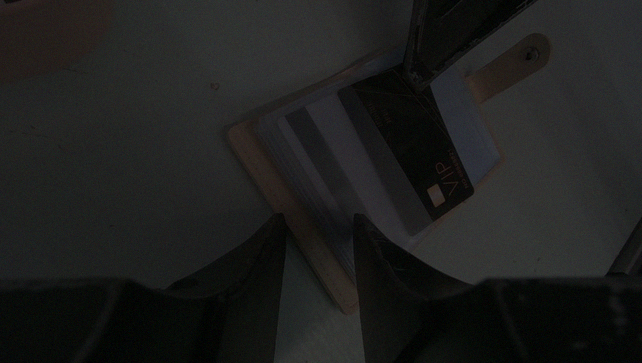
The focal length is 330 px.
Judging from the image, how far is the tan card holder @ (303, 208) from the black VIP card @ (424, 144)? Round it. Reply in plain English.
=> The 3D distance between the tan card holder @ (303, 208) and the black VIP card @ (424, 144) comes to 8cm.
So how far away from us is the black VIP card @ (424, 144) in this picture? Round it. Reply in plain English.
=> The black VIP card @ (424, 144) sits 18cm from the camera.
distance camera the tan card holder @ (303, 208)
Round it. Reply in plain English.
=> By my estimate, the tan card holder @ (303, 208) is 15cm from the camera.
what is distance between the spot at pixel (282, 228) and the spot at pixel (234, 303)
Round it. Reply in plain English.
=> The actual distance between the spot at pixel (282, 228) and the spot at pixel (234, 303) is close to 7cm.
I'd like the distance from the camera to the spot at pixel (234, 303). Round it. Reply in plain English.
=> Looking through the camera, the spot at pixel (234, 303) is about 6cm away.
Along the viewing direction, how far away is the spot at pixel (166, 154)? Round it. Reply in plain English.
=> The z-distance from the camera to the spot at pixel (166, 154) is 14cm.
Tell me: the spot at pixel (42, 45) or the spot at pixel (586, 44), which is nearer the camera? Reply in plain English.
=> Between the spot at pixel (586, 44) and the spot at pixel (42, 45), the nearer to the camera turns out to be the spot at pixel (42, 45).
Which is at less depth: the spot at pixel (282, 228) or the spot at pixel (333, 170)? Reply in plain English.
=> For the spot at pixel (282, 228) versus the spot at pixel (333, 170), closer to the camera is the spot at pixel (282, 228).
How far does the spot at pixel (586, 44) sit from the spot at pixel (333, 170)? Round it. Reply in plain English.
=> The spot at pixel (333, 170) and the spot at pixel (586, 44) sit about 31cm from each other.
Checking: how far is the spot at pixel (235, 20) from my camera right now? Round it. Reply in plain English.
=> Seen from the camera, the spot at pixel (235, 20) lies at a depth of 16cm.
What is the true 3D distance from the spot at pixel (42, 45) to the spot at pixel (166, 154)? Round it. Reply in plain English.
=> The actual distance between the spot at pixel (42, 45) and the spot at pixel (166, 154) is close to 5cm.
